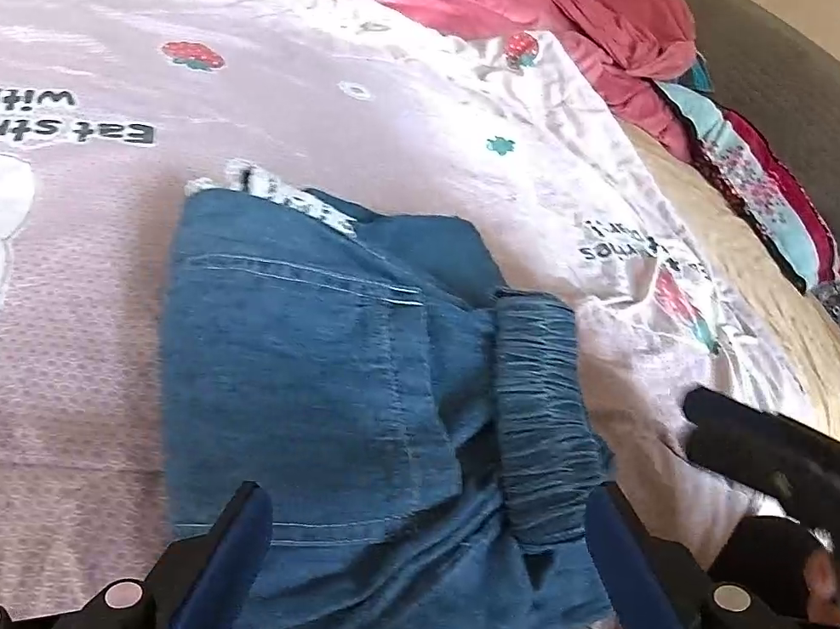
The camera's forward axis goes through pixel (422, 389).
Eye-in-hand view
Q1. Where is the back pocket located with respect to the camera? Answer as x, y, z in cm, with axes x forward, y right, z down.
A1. (16.2, -4.1, 0.4)

